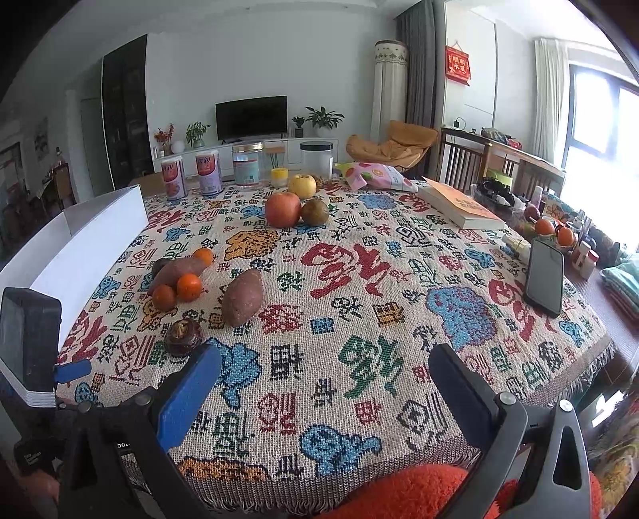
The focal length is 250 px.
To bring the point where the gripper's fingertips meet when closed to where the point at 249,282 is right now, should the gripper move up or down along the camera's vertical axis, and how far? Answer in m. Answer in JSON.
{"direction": "up", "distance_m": 0.029}

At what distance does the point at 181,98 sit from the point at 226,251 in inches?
125.69

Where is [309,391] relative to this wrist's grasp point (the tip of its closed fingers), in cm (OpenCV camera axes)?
(-1.3, 6.2, 6.2)

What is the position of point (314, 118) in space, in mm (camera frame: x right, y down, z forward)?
(-100, -1856, 2498)

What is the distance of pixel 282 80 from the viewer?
2.206 meters

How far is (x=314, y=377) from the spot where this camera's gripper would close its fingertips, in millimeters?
91

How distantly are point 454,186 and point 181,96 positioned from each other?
3.299 m

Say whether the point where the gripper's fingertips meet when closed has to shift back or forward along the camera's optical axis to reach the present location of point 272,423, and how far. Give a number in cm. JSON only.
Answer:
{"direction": "forward", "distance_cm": 3.6}

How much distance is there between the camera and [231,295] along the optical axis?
0.234 m

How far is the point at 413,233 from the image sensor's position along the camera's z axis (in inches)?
16.00

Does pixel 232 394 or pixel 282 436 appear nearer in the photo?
pixel 282 436

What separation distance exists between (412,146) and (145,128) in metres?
3.195

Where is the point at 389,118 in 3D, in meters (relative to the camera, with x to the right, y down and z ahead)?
(0.752, -1.771, 2.317)

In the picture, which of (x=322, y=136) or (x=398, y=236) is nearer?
(x=398, y=236)

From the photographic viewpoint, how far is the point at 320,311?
26.7 cm

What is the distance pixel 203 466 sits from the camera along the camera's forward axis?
12.6 centimetres

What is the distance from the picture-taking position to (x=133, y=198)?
38.9cm

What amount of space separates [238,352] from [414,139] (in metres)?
2.493

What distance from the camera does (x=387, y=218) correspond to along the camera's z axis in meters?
0.466

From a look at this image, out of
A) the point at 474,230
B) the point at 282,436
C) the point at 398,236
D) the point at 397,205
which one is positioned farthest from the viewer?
the point at 397,205

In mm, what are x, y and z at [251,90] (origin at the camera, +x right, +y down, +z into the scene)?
(-850, -2184, 2230)

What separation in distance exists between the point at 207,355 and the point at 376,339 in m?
0.177

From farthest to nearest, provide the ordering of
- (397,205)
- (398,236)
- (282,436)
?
1. (397,205)
2. (398,236)
3. (282,436)

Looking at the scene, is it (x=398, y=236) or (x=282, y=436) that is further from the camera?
(x=398, y=236)

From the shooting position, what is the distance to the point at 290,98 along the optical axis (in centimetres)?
235.8

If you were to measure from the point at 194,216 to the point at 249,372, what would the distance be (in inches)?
16.25

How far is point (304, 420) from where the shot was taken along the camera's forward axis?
169mm
